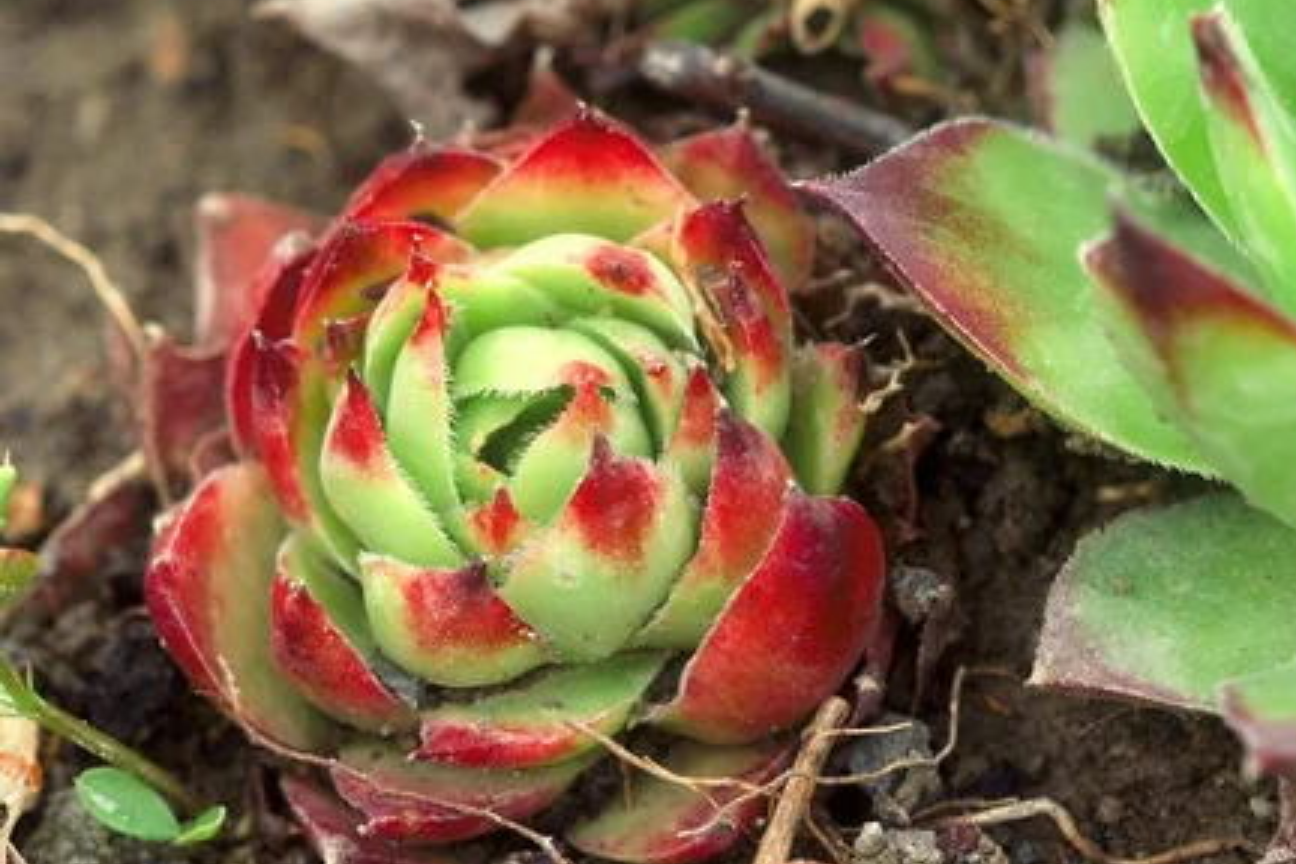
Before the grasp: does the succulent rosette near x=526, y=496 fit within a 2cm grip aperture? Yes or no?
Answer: no
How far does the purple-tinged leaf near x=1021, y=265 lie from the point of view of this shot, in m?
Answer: 0.184m
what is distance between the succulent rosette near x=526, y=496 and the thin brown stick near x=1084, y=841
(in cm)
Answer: 3.4cm
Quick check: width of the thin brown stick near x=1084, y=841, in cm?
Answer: 0.1cm
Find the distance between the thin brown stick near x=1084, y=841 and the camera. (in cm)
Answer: 18.1cm
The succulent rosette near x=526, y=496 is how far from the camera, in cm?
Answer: 18.0cm
